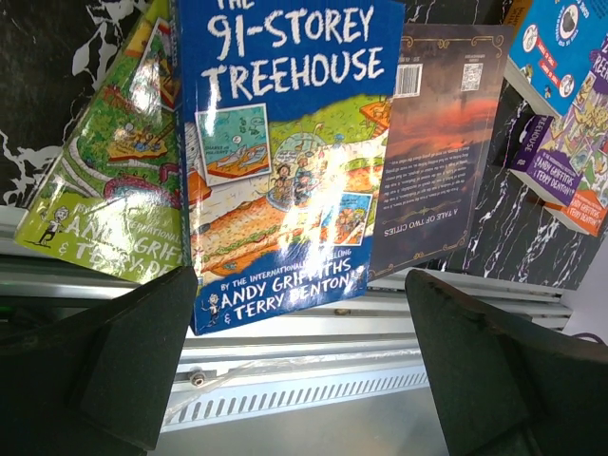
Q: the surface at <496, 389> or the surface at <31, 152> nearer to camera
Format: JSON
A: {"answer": "surface at <496, 389>"}
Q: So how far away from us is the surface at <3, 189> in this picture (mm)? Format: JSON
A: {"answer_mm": 188}
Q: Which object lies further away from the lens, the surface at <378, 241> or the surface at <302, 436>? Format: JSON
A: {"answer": "surface at <302, 436>"}
